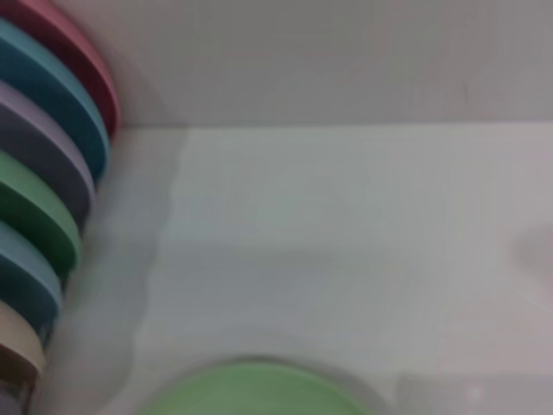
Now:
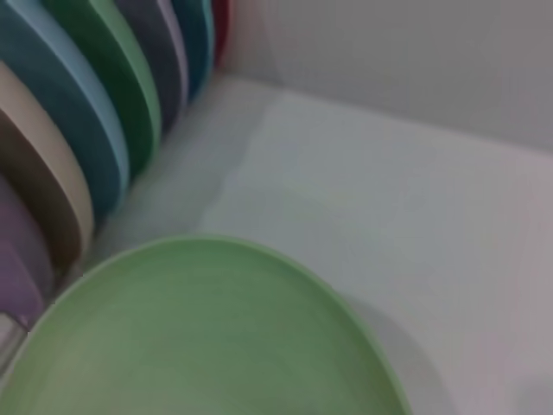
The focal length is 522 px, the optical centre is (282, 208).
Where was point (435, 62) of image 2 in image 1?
[315, 63]
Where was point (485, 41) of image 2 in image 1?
[354, 34]
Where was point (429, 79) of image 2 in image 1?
[316, 79]
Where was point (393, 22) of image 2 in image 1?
[263, 39]
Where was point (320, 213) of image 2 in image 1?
[256, 241]
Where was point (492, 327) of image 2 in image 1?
[439, 305]
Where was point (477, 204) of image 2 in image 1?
[396, 186]
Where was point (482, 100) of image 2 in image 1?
[371, 84]
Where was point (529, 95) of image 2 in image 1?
[412, 69]
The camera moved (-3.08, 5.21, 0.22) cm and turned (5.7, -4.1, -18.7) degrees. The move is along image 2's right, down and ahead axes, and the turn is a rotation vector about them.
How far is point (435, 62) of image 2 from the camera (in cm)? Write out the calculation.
In image 1: (315, 63)
Lens distortion: small
Without the rotation = (315, 63) rotated by (-5.7, 4.1, 18.7) degrees = (387, 139)
Parallax in y = 139 - 62 = 77 px
Pixels from centre = 139 - 208 = -69 px
Depth = (focal length * move down - pixels from centre * move ahead) / parallax = (522 * 5.21 - (-69) * 0.22) / 77 = (2719.62 - (-15.18)) / 77 = 2734.8 / 77 = 35.5 cm
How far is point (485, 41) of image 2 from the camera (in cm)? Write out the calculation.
In image 1: (354, 34)
Lens distortion: small
Without the rotation = (354, 34) rotated by (-5.7, 4.1, 18.7) degrees = (433, 124)
Parallax in y = 124 - 41 = 83 px
Pixels from centre = 124 - 208 = -84 px
Depth = (focal length * move down - pixels from centre * move ahead) / parallax = (522 * 5.21 - (-84) * 0.22) / 83 = (2719.62 - (-18.48)) / 83 = 2738.1 / 83 = 33.0 cm
